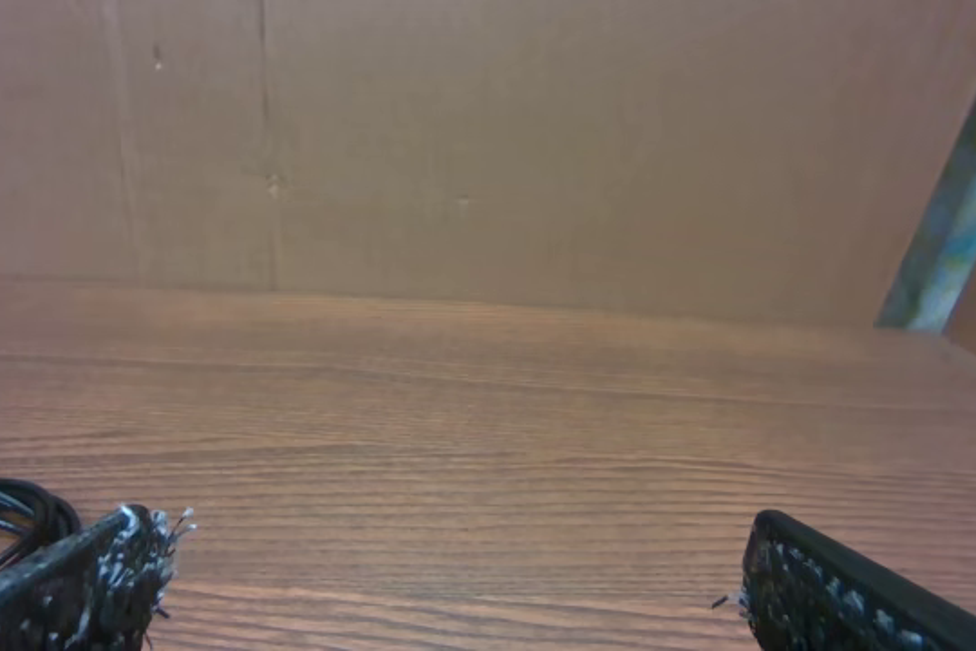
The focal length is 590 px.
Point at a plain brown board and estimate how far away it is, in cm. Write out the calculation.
Pixel: (619, 154)
Opposite edges: (279, 162), (942, 162)
Apparent span = 942 − 279 = 663 px
Real span ≈ 66.3 cm
Depth = focal length × real span ÷ apparent span = 590 × 66.3 ÷ 663 = 59.0 cm
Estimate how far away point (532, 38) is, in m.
0.533
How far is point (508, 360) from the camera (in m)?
0.528
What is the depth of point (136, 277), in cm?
62.8
